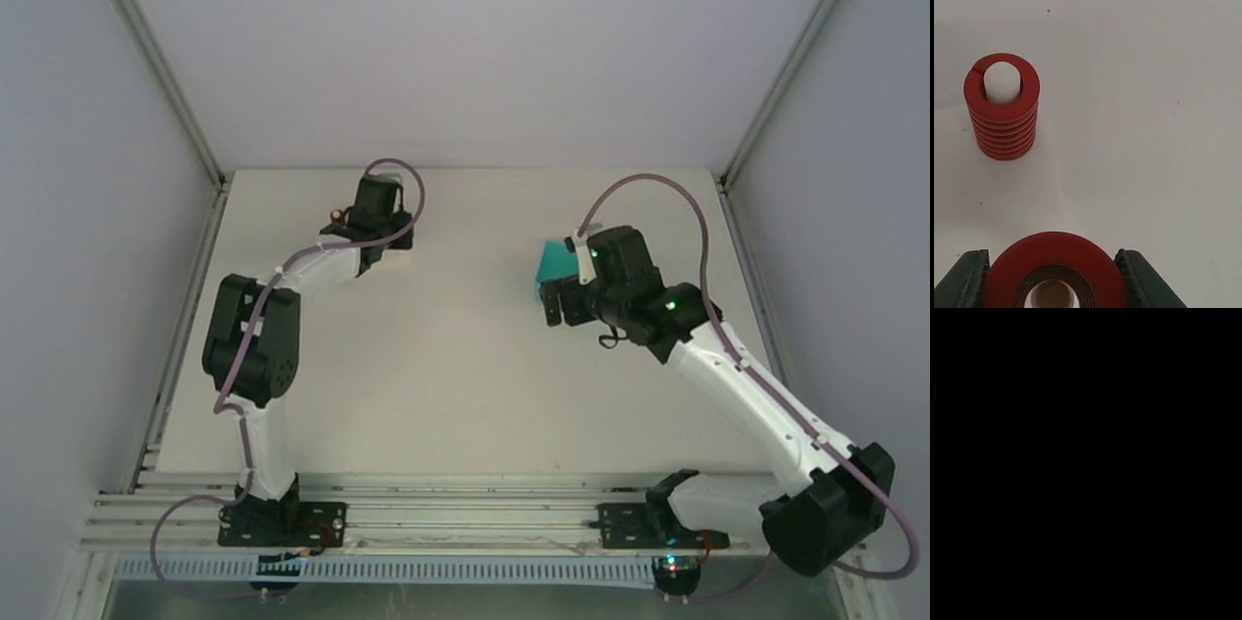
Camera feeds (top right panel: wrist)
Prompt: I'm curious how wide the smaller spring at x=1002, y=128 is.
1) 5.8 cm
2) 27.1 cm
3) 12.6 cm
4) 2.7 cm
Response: 4)

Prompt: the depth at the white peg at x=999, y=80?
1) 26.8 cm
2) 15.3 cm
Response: 2)

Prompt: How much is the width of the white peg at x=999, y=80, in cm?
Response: 1.3 cm

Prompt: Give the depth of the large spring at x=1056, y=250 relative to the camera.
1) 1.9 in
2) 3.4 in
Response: 2)

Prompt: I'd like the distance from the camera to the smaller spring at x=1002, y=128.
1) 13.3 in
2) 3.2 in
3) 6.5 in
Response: 3)

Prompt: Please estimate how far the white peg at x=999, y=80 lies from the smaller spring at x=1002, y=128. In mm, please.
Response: 21 mm

